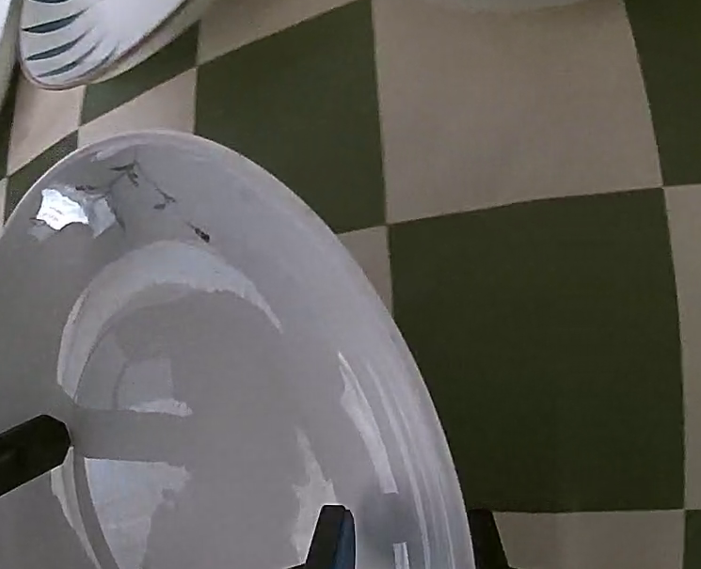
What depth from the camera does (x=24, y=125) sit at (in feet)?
0.884

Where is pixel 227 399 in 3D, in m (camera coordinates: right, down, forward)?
(-0.032, 0.029, 0.149)

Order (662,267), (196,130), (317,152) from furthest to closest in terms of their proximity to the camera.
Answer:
(196,130)
(317,152)
(662,267)

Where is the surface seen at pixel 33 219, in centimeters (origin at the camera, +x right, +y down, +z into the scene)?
(-8.7, -2.0, 14.4)

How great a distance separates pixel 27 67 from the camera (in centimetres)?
22.5

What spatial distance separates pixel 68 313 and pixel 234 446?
69 millimetres

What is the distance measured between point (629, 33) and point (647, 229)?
5.4cm

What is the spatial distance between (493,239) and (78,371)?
0.133m

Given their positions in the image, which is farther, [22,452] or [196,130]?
[196,130]

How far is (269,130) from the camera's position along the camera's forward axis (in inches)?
7.21

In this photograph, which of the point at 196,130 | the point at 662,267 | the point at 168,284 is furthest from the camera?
the point at 196,130

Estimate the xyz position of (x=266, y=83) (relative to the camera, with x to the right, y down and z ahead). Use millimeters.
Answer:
(-28, -67, 186)

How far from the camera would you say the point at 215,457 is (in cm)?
15.2

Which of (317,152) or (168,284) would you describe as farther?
(317,152)

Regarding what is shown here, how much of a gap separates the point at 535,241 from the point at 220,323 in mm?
81

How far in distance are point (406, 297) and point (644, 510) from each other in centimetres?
8.1

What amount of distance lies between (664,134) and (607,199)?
0.075 ft

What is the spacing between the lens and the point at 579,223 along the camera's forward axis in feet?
0.441

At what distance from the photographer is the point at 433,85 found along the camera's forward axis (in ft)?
0.515

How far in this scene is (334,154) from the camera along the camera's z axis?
17.0 cm

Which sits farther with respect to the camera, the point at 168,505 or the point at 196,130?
the point at 196,130

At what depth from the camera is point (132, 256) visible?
0.509 ft

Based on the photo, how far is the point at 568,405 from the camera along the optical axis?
0.430 ft
